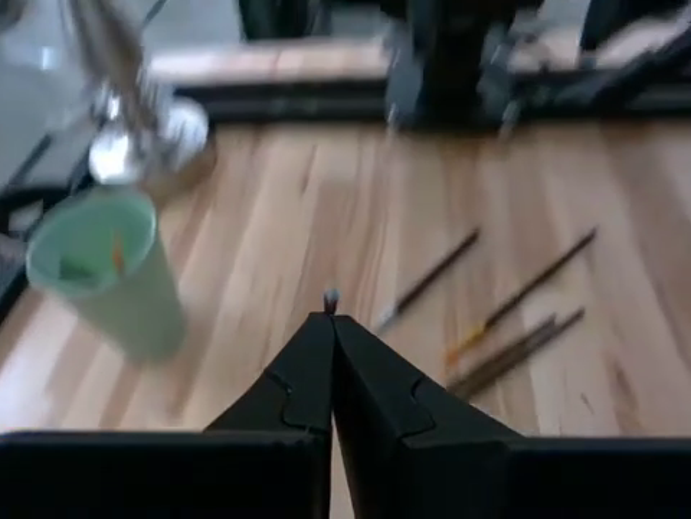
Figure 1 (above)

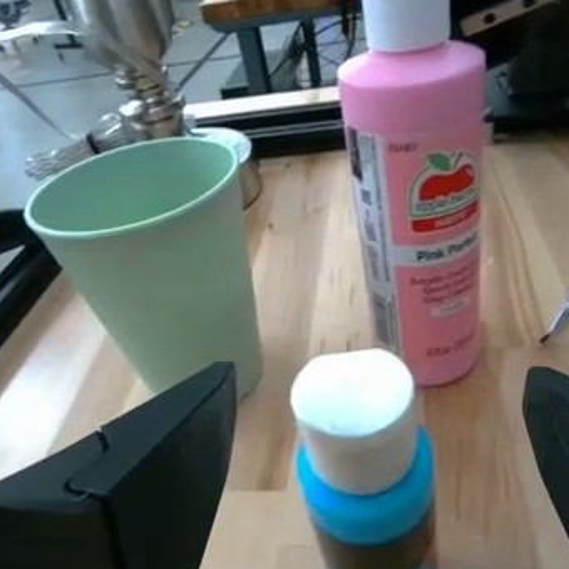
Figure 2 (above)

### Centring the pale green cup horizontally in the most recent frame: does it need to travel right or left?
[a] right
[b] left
a

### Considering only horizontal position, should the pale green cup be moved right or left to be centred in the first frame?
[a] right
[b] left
a

